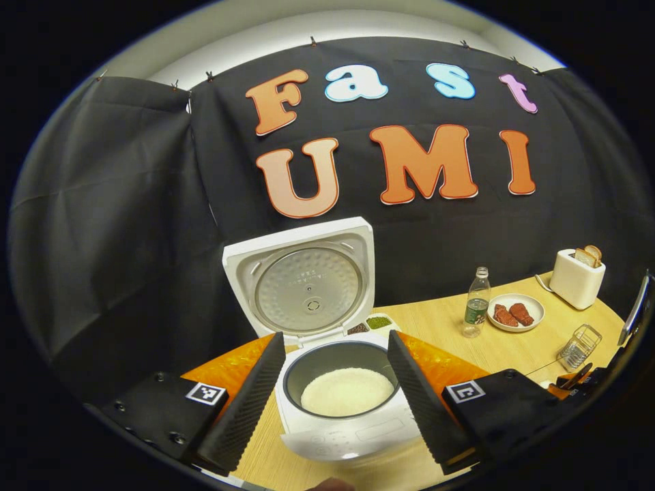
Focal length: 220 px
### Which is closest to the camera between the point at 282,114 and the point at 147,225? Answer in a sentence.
The point at 147,225 is closest.

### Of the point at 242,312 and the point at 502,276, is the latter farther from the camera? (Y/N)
N

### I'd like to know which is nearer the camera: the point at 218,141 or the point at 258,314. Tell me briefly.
Closer: the point at 258,314

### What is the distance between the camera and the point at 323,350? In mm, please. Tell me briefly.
376mm.

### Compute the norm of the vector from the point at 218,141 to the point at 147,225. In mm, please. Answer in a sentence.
The distance is about 541mm.

